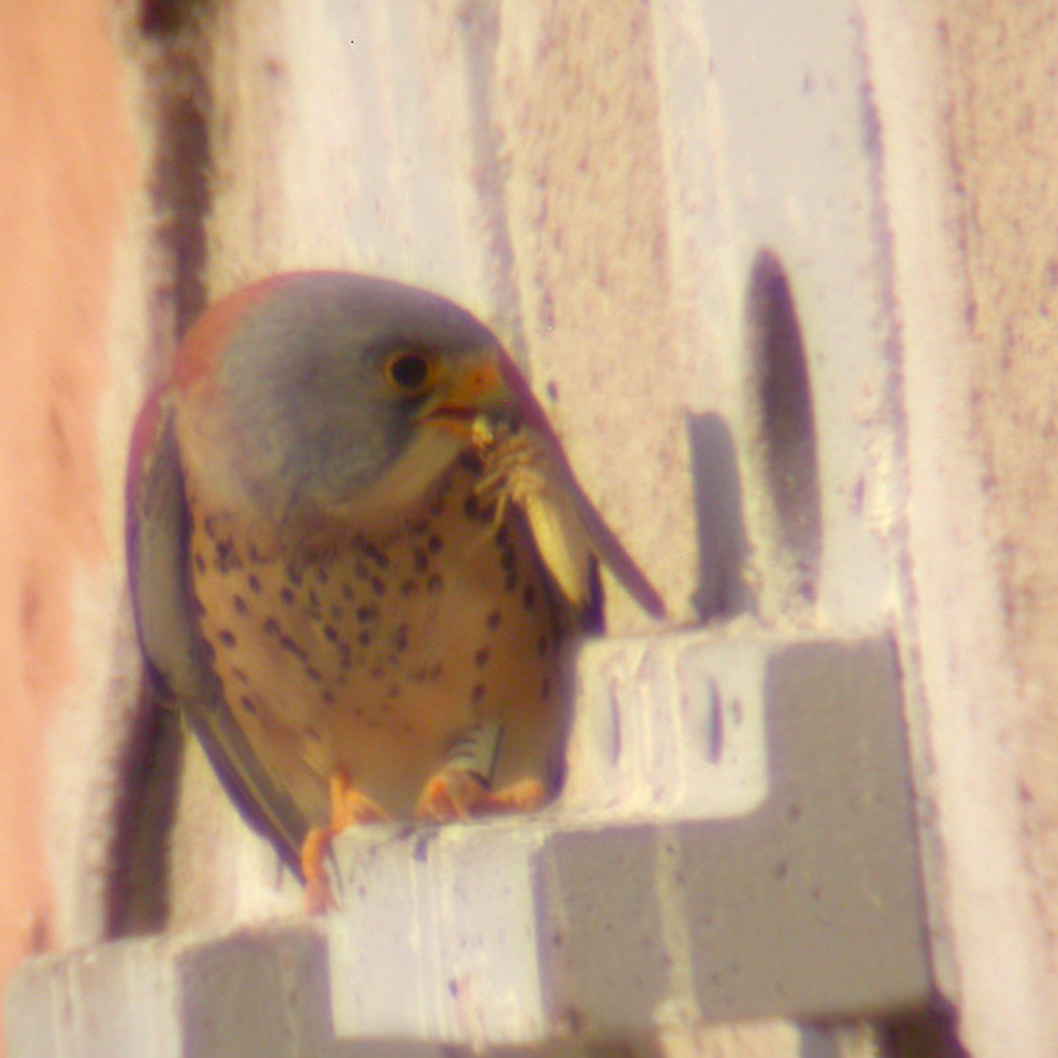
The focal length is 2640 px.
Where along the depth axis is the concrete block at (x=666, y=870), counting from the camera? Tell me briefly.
Somewhere near 88.9 cm.
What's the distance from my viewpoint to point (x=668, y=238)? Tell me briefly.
110.6 cm.
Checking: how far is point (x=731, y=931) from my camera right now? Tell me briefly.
That's 89.4 cm.
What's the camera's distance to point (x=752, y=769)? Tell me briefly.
91.0 cm or so.
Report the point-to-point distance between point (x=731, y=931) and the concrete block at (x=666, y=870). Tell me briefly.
Straight line: 3.2 cm.
